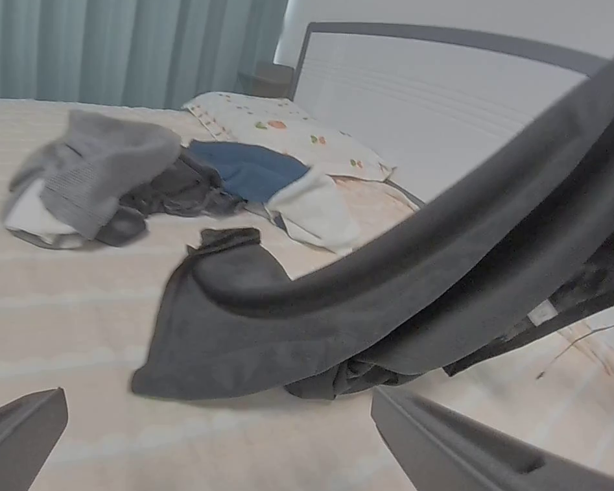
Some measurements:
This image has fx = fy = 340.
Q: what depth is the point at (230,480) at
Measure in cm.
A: Approximately 19.2 cm.
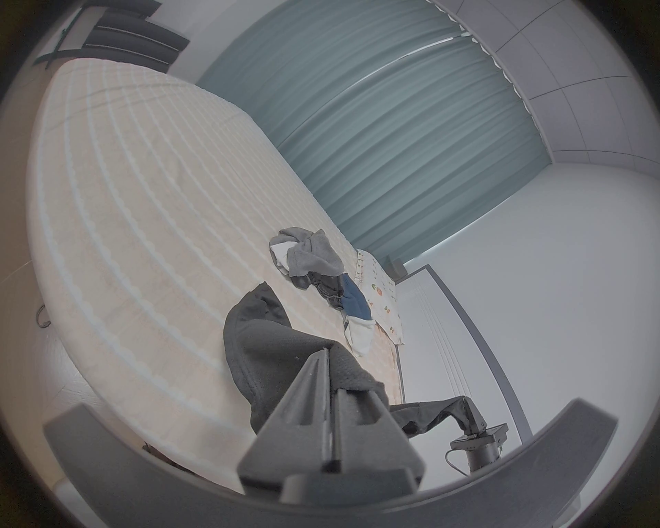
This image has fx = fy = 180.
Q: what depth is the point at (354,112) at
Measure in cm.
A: Approximately 128.5 cm.
